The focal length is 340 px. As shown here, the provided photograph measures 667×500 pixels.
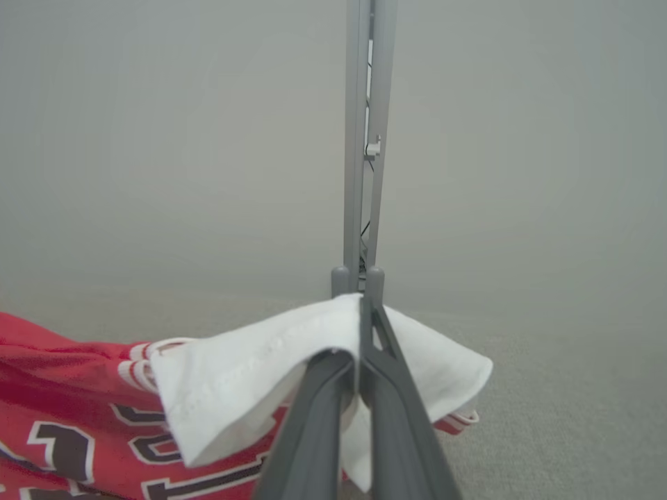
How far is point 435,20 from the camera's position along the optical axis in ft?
1.714

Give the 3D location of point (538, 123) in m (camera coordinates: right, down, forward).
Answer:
(0.340, -0.210, 0.559)

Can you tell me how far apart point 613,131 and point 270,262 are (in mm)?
660

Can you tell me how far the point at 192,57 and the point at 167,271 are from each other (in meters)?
0.423

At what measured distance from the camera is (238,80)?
1.962 feet

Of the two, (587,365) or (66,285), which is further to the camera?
(66,285)

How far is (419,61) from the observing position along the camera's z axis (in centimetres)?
55.2

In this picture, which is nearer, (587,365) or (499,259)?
(587,365)

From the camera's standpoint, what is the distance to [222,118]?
626mm

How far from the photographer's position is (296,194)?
26.18 inches

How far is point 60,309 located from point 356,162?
480 mm

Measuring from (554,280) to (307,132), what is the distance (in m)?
0.565

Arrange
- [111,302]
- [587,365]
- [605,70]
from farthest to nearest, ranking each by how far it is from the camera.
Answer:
1. [605,70]
2. [111,302]
3. [587,365]

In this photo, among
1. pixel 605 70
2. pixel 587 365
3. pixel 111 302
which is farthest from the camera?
pixel 605 70

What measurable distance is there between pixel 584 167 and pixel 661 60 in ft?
0.580

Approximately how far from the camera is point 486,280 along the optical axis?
68.9 centimetres

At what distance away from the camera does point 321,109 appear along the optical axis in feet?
1.981

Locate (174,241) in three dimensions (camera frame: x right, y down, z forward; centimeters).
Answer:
(-33.3, -1.7, 73.0)

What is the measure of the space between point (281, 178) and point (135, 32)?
0.320 m

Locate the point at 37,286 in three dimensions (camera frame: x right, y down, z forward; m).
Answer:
(-0.368, 0.045, 0.429)

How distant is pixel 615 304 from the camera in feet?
2.180

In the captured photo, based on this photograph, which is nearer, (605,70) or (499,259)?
(605,70)

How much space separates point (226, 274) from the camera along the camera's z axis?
748 millimetres
